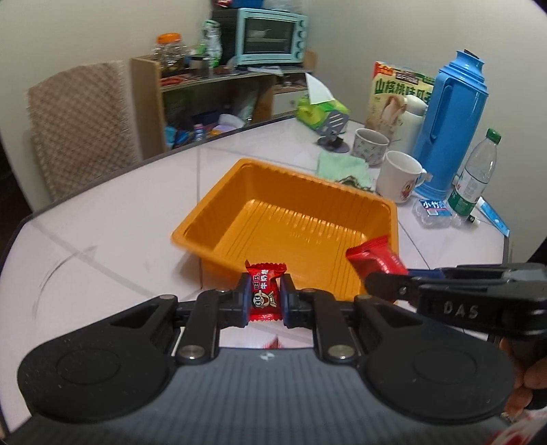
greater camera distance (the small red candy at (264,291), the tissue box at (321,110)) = The tissue box
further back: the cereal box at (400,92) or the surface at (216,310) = The cereal box at (400,92)
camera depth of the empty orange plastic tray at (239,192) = 42.0 cm
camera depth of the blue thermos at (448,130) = 41.6 cm
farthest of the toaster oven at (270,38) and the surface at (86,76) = The toaster oven at (270,38)
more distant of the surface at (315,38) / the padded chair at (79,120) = The surface at (315,38)
